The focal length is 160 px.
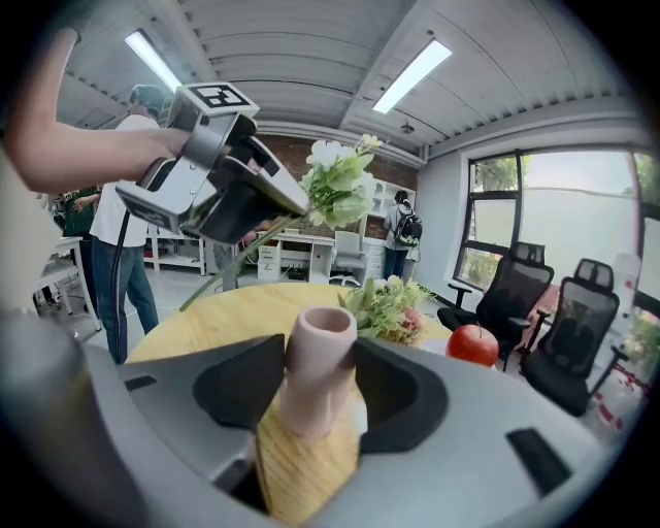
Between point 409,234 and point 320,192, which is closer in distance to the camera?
point 320,192

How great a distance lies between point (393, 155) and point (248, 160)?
325.2 cm

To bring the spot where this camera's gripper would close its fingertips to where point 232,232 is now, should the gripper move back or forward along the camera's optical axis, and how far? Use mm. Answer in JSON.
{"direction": "forward", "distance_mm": 52}

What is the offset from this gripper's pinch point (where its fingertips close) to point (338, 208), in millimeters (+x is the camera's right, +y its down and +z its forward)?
(28, -125, 92)

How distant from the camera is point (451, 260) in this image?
7.275 ft

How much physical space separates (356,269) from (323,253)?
26.03 inches

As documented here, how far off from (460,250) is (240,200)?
3.224 metres

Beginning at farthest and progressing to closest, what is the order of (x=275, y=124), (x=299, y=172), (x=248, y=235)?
(x=299, y=172)
(x=275, y=124)
(x=248, y=235)

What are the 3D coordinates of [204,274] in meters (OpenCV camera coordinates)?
(-1.902, 0.189, 2.159)

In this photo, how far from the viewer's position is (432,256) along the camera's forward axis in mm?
2567

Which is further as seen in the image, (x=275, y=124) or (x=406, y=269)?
(x=406, y=269)

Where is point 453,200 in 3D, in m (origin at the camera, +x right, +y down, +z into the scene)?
(2.254, -1.082, 2.116)

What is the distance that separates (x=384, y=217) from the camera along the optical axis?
2727mm

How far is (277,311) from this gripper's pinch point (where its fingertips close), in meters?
0.249

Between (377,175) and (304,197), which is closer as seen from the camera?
(304,197)

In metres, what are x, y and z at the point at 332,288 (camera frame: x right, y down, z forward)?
(0.032, 0.081, 0.495)

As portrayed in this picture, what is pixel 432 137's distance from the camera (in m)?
2.025

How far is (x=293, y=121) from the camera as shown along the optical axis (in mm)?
2224

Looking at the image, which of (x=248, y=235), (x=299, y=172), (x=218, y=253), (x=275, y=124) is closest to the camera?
(x=248, y=235)

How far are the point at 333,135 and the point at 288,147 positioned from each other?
82.2 cm

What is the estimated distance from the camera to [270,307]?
0.344 metres

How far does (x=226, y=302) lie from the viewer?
33.2 centimetres

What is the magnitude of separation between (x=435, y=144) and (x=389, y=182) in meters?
1.239

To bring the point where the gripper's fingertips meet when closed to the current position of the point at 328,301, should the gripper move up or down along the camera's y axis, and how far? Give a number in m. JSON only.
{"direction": "down", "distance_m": 0.050}

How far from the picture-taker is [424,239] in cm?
276.3

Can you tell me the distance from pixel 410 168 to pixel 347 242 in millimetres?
2259

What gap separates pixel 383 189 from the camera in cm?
257.1
